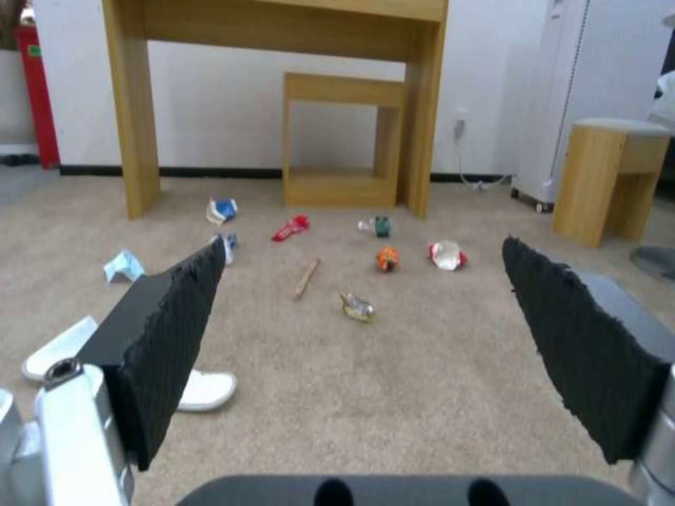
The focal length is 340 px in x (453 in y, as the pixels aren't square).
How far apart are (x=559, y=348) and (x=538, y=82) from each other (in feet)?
7.201

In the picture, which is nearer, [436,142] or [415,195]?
[415,195]

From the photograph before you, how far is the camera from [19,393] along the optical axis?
66.1cm

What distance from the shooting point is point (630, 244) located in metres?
1.552

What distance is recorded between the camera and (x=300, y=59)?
195.5cm

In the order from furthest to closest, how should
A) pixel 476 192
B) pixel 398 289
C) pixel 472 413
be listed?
1. pixel 476 192
2. pixel 398 289
3. pixel 472 413

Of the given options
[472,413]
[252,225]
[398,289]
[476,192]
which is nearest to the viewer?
[472,413]

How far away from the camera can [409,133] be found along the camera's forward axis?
1.743 meters

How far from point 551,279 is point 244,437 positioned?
61.8 cm

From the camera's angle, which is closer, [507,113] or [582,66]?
[582,66]

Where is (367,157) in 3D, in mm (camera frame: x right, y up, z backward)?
(188, 448, -2145)

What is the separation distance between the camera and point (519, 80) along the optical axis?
2.234 metres

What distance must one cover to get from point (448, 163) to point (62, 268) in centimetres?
209.6

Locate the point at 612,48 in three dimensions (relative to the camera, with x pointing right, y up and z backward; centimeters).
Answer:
(138.1, 76.5, -167.8)

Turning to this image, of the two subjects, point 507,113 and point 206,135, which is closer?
point 206,135

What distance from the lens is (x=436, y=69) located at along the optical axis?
1.482 meters

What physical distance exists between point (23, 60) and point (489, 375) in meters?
2.490

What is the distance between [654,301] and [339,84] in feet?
4.459

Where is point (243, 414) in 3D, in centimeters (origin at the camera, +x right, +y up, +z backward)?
(-18.3, -23.8, -65.2)

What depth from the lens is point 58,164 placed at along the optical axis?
1955 millimetres

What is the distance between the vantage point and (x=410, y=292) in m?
1.072

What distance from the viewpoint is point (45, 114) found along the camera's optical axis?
1.881m

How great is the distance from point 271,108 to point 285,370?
4.960 ft
